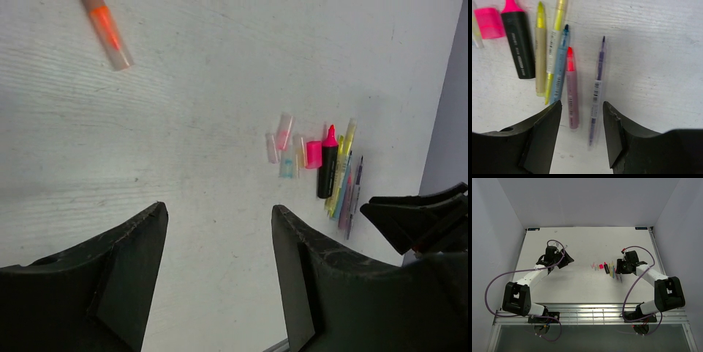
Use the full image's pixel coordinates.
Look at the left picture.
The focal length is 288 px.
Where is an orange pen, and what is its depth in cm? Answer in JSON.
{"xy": [108, 33], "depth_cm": 19.1}
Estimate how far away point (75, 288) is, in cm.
6.5
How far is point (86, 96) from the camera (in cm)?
19.6
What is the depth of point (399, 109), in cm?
50.4
